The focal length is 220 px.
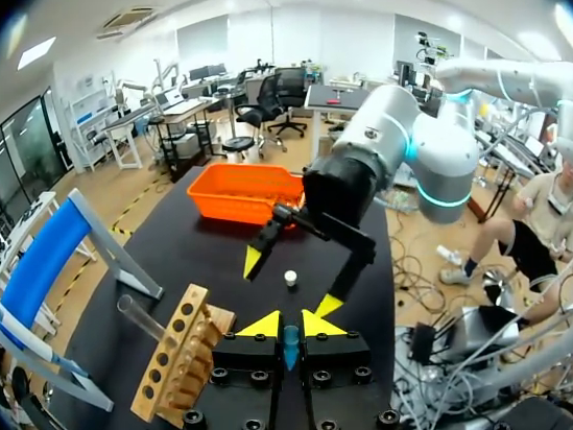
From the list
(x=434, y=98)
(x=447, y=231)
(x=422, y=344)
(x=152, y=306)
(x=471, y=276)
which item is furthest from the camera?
(x=434, y=98)

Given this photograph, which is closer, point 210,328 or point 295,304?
point 210,328

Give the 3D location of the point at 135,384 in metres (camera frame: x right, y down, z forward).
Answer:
(-0.284, 0.304, 0.243)

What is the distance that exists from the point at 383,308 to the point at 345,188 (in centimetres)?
30.1

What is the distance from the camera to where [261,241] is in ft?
0.84

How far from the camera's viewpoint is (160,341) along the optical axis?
224 mm

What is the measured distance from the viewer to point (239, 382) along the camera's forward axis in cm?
6.9

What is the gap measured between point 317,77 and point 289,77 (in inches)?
38.37

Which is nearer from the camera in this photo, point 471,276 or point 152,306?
point 152,306

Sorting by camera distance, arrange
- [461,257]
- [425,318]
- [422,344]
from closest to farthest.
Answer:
[422,344]
[425,318]
[461,257]

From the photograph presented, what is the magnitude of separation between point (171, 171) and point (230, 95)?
1071mm

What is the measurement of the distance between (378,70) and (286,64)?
2015 mm

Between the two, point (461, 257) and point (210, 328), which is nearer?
point (210, 328)

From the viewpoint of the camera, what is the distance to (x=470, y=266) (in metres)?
1.08

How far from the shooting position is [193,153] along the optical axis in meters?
2.48

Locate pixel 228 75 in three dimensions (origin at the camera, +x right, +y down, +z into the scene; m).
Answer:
(-1.404, -3.380, 4.453)

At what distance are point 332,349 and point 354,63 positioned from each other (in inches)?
204.72

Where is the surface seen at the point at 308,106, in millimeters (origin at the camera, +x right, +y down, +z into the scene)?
(162, -824, 1542)

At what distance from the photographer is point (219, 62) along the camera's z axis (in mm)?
4447

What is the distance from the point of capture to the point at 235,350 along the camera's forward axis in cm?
8.1

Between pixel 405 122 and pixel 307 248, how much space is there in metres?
0.33

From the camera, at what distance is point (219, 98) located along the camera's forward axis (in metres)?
2.10

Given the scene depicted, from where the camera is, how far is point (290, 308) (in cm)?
38.2
